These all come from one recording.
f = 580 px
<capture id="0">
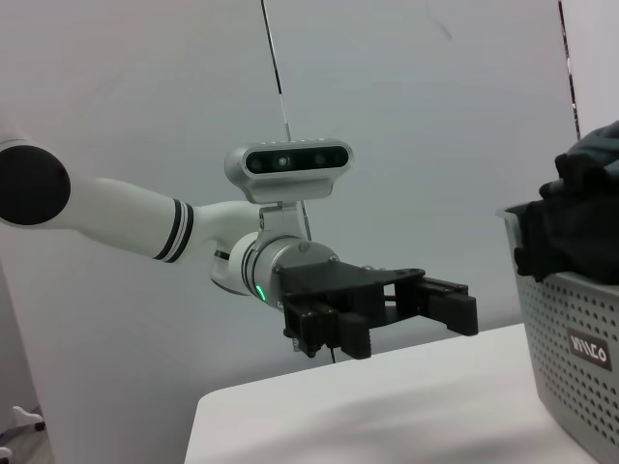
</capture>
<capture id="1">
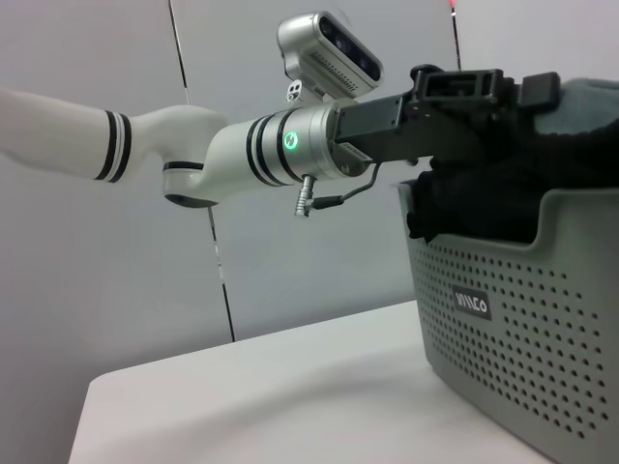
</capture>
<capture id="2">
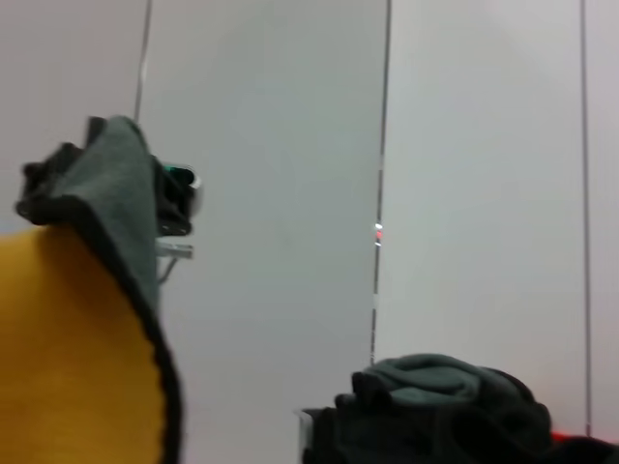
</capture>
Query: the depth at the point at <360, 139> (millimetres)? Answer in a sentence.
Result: From where the picture was taken, the point at <360, 139> is about 1002 mm away.
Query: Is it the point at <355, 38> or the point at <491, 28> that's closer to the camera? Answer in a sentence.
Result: Checking the point at <355, 38> against the point at <491, 28>, the one with less depth is the point at <491, 28>.
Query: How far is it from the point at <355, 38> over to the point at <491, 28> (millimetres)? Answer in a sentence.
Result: Going straight from the point at <355, 38> to the point at <491, 28> covers 286 mm.
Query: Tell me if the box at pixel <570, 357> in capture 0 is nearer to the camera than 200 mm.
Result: No
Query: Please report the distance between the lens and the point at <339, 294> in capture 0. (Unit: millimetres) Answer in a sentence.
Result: The point at <339, 294> in capture 0 lies at roughly 388 mm from the camera.
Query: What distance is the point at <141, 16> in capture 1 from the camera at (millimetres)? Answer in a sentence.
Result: The point at <141, 16> in capture 1 appears at a camera distance of 764 mm.
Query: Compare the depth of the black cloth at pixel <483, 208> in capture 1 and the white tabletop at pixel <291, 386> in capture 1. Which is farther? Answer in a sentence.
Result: Comparing the white tabletop at pixel <291, 386> in capture 1 and the black cloth at pixel <483, 208> in capture 1, the more distant object is the white tabletop.
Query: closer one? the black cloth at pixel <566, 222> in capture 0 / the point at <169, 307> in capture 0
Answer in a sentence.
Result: In the comparison between the black cloth at pixel <566, 222> in capture 0 and the point at <169, 307> in capture 0, the closer to the camera is the black cloth at pixel <566, 222> in capture 0.
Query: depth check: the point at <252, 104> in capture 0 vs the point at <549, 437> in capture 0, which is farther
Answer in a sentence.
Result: In terms of distance to the camera, between the point at <252, 104> in capture 0 and the point at <549, 437> in capture 0 the larger belongs to the point at <252, 104> in capture 0.
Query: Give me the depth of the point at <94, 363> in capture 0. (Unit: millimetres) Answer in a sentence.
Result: Looking through the camera, the point at <94, 363> in capture 0 is about 805 mm away.
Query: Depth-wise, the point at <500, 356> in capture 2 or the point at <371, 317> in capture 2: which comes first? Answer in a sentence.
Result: Comparing the point at <500, 356> in capture 2 and the point at <371, 317> in capture 2, the smaller distance from the camera belongs to the point at <500, 356> in capture 2.
